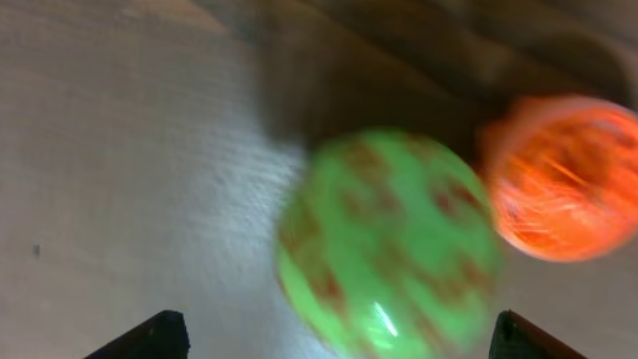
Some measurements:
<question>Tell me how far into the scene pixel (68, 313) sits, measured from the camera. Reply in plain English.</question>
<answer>The range from the camera to pixel (68, 313) is 177 mm.</answer>
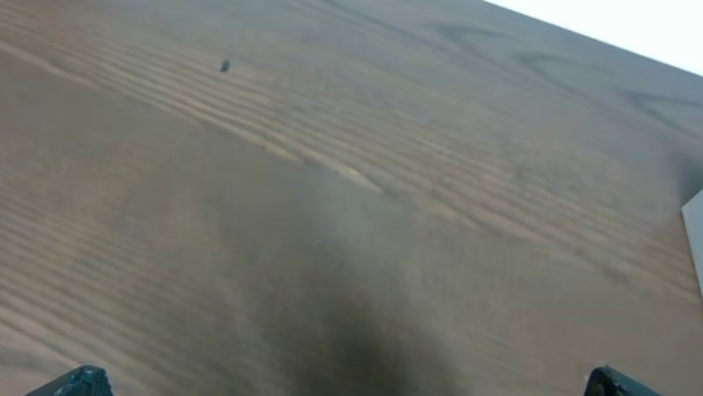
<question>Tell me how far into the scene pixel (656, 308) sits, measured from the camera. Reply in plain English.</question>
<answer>The range from the camera to pixel (656, 308) is 331 mm.</answer>
